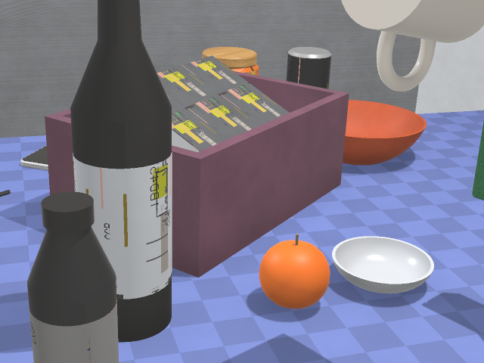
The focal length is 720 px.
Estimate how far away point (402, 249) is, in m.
0.714
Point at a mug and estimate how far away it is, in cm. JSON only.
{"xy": [417, 24], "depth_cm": 43.8}
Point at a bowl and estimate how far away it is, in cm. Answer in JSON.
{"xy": [382, 264], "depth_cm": 71.1}
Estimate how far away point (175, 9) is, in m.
1.356
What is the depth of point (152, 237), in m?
0.556
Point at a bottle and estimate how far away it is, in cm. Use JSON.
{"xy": [72, 287], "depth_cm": 41.6}
